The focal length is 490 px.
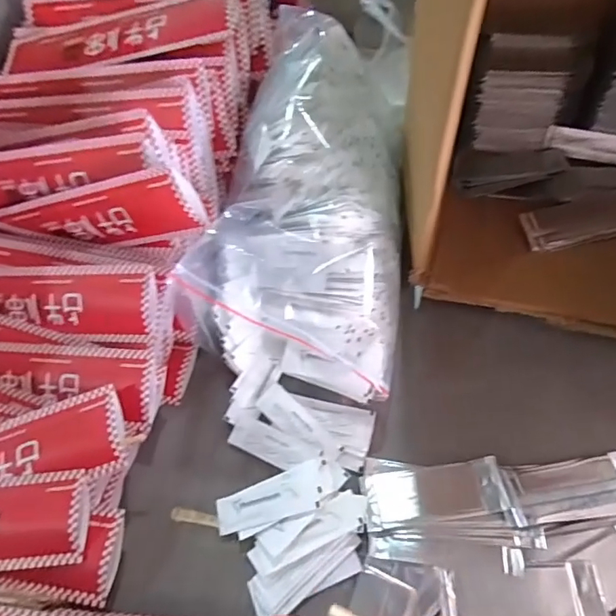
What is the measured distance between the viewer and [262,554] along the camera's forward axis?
41.7 centimetres

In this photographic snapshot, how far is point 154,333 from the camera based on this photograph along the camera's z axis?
1.557 ft

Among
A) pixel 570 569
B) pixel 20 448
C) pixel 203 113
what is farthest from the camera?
pixel 203 113

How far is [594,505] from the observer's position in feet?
1.344

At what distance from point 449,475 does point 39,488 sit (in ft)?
1.169

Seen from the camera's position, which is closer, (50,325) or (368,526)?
(368,526)

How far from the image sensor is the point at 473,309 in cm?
51.0

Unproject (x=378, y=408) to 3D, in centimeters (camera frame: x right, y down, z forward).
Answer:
(6.8, 9.7, 47.4)

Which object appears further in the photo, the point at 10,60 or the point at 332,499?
the point at 10,60

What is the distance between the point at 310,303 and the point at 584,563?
1.013 feet

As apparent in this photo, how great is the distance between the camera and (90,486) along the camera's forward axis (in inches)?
16.84

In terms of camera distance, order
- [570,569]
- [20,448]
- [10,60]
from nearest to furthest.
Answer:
[570,569]
[20,448]
[10,60]

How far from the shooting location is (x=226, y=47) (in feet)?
1.649

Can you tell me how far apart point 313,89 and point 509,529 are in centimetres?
43.2

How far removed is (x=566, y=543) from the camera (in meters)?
0.398

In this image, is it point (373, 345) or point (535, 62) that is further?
point (535, 62)

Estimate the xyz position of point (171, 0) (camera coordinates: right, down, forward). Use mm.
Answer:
(-143, -323, 521)

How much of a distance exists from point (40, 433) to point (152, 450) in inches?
3.87

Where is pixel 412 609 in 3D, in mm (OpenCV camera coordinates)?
(83, 239, 387)

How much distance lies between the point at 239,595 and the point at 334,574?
3.18 inches

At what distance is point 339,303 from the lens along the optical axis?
0.455 metres

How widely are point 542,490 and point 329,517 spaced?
0.185 metres

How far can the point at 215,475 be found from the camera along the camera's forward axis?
1.542 ft
